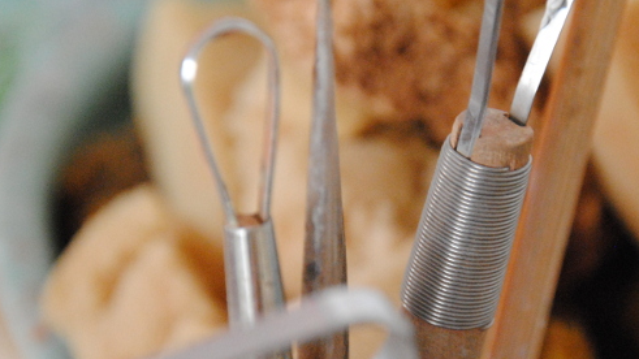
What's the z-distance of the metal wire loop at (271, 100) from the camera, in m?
about 0.206 m
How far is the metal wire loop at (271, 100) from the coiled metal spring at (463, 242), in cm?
about 5.0 cm
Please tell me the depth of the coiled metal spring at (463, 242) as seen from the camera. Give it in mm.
about 185 mm
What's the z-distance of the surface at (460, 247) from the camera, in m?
about 0.186 m
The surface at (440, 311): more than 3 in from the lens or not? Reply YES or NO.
YES
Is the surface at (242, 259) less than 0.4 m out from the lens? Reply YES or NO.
YES
